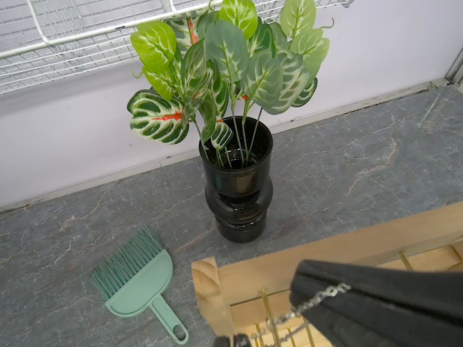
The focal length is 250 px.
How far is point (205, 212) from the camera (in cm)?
48.1
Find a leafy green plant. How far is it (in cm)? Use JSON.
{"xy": [231, 55], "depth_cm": 25.7}
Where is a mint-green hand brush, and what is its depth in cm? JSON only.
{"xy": [141, 286], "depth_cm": 41.2}
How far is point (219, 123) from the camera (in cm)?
24.9
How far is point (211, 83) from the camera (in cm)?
26.1
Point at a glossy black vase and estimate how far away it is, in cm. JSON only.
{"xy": [238, 196], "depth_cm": 33.5}
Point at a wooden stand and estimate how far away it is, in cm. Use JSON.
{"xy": [368, 235], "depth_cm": 14.0}
